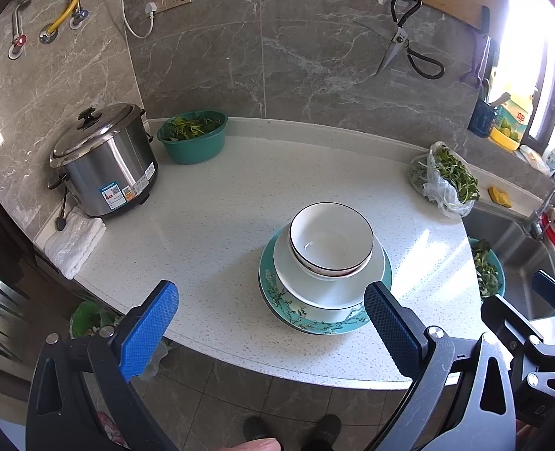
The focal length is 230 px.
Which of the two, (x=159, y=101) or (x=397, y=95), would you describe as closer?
(x=397, y=95)

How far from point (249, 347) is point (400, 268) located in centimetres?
29.8

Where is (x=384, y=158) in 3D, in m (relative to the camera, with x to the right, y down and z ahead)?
(0.317, -0.195, 0.593)

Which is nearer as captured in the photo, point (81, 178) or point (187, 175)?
point (81, 178)

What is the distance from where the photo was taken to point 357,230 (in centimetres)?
31.4

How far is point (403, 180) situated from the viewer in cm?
53.2

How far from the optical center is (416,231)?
428mm

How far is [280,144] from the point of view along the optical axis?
62.9 cm

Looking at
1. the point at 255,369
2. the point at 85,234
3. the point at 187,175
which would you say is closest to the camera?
the point at 255,369

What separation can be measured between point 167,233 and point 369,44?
63.3 centimetres

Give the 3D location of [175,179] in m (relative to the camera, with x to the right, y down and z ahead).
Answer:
(-0.264, -0.120, 0.539)

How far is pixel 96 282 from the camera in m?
0.35

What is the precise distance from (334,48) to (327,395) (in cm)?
134.4

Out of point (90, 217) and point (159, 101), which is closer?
point (90, 217)

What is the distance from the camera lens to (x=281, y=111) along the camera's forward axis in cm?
58.4

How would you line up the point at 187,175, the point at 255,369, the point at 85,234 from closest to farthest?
the point at 255,369 → the point at 85,234 → the point at 187,175

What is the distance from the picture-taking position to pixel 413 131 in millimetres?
512

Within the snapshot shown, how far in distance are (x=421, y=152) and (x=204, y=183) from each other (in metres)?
0.61

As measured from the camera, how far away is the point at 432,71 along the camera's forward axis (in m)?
0.36

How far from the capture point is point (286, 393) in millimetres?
881

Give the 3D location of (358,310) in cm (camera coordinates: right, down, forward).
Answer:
(12.1, 12.7, 30.7)

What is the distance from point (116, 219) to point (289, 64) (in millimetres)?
584
